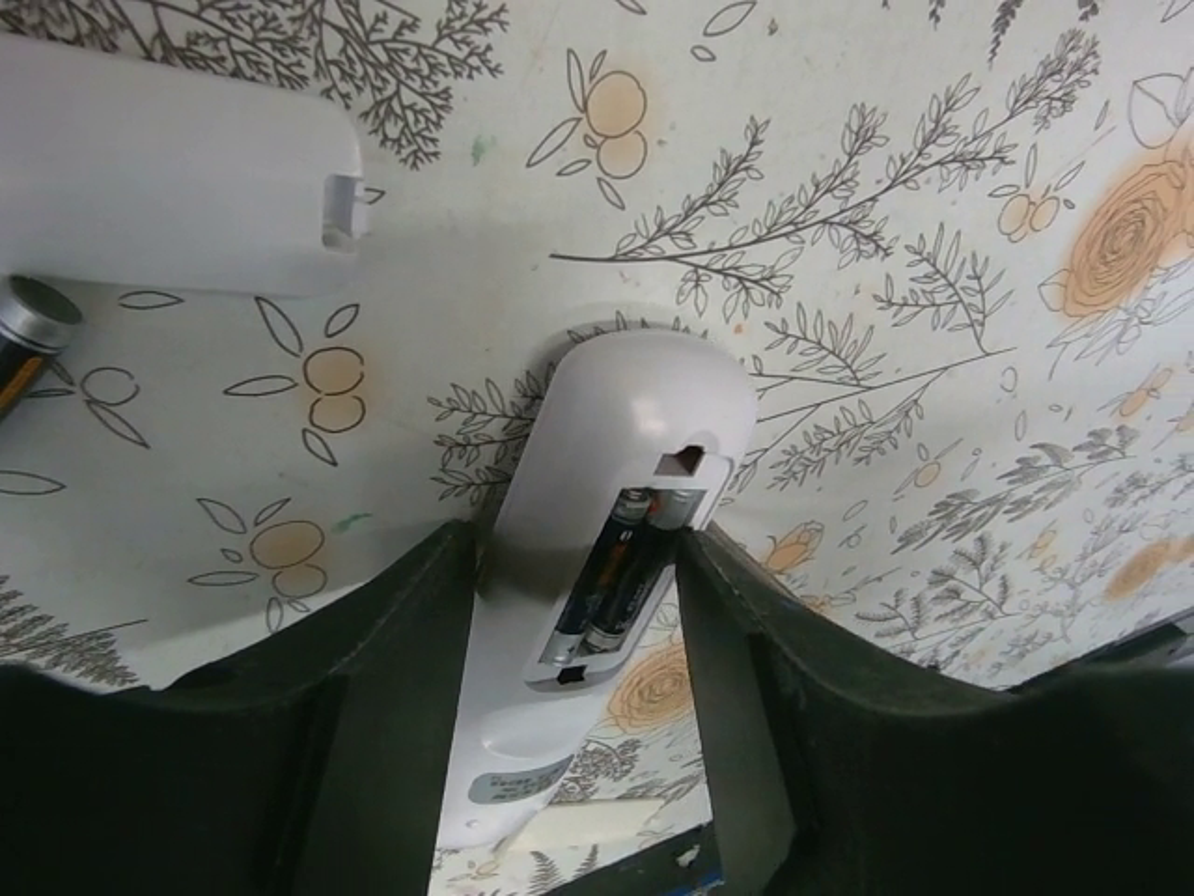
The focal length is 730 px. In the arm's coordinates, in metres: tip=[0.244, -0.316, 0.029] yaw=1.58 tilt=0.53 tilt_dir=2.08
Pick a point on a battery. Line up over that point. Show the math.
Battery: at (610, 549)
Where the gripper would land: (575, 543)
Error right in the image ≈ 0.003 m
Error up in the image ≈ 0.005 m
Image right, in the arm's axes = (cos(yaw), sin(yaw)) = (cos(1.58), sin(1.58)) = (-0.009, 1.000)
Image up, in the arm's axes = (-sin(yaw), cos(yaw)) = (-1.000, -0.009)
Move = error right × image right + error up × image up = 0.003 × (-0.009, 1.000) + 0.005 × (-1.000, -0.009) = (-0.005, 0.003) m
Goal = tip + move = (0.244, -0.316) + (-0.005, 0.003) = (0.239, -0.313) m
Distance to move = √((-0.005)² + 0.003²) = 0.006 m
Already lined up (within 0.02 m)? 0.006 < 0.02, so yes
